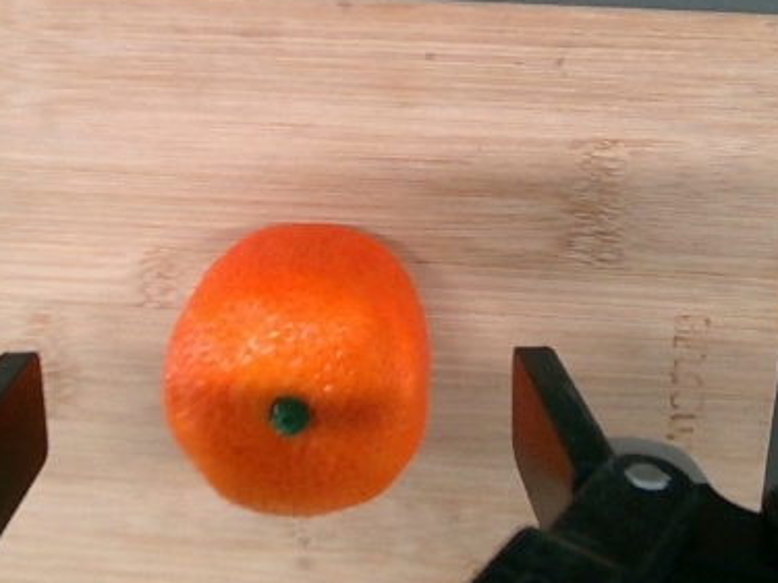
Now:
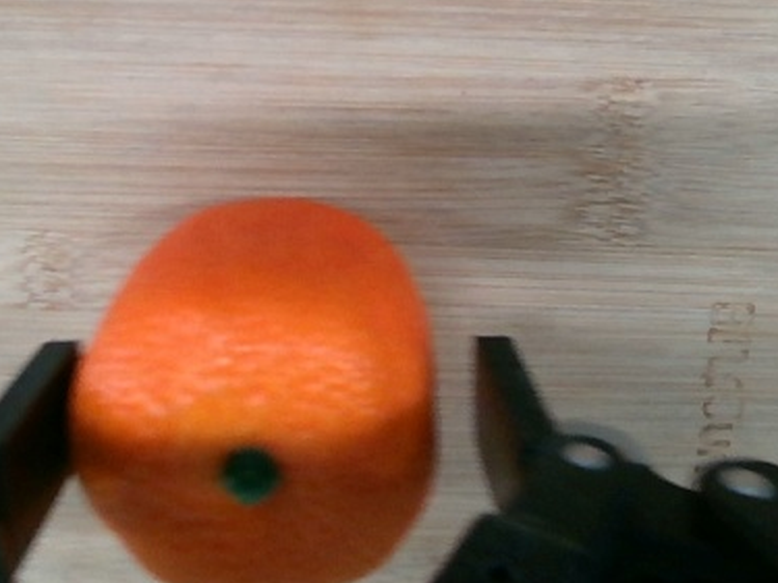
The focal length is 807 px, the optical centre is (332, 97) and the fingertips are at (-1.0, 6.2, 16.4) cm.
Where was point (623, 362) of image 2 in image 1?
[605, 361]
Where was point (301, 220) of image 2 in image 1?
[332, 239]
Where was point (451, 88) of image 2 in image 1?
[469, 144]
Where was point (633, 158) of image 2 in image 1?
[611, 201]
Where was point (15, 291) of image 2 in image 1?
[135, 293]
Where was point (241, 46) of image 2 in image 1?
[312, 111]
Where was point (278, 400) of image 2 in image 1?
[310, 363]
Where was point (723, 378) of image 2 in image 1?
[686, 376]
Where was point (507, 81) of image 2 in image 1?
[512, 140]
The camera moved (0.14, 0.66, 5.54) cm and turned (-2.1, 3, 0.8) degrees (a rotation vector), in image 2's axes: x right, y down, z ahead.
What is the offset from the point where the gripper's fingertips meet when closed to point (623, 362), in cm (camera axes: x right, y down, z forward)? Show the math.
Same point in image 1: (605, 361)
Lens distortion: small
With the camera's turn undone = (605, 361) rotated by (2.1, -3, -0.8) degrees = (559, 321)
Shift in x = 559 - 623 = -64 px
Pixels from centre = 559 - 332 = 227 px
Depth = (focal length · move right - pixels from centre · move ahead) / shift = (807 · 0.14 - 227 · 5.54) / (-64) = (112.98 - 1257.58) / (-64) = -1144.6 / (-64) = 17.9 cm
Right of the camera = (x - centre x) · depth / focal length = (623 - 332) · 17.9 / 807 = 6.5 cm
Down from the camera = (y - centre y) · depth / focal length = (362 - 97) · 17.9 / 807 = 5.9 cm
From the fingertips = (right, down, depth) - fingertips = (6.5, 5.9, 17.9) - (-1.0, 6.2, 16.4) = (7.5, -0.3, 1.5) cm
Is that point where the fingertips would close? no
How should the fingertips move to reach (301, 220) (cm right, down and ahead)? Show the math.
Same point in image 1: (332, 239)
Lens distortion: too large to triangulate
Depth by eye ≈ 15.5 cm
Right of the camera = (x - centre x) · depth / focal length = (301 - 332) · 15.5 / 807 = -0.6 cm
Down from the camera = (y - centre y) · depth / focal length = (220 - 97) · 15.5 / 807 = 2.4 cm
From the fingertips = (right, down, depth) - fingertips = (-0.6, 2.4, 15.5) - (-1.0, 6.2, 16.4) = (0.4, -3.8, -0.9) cm
Is that point where the fingertips would close? no
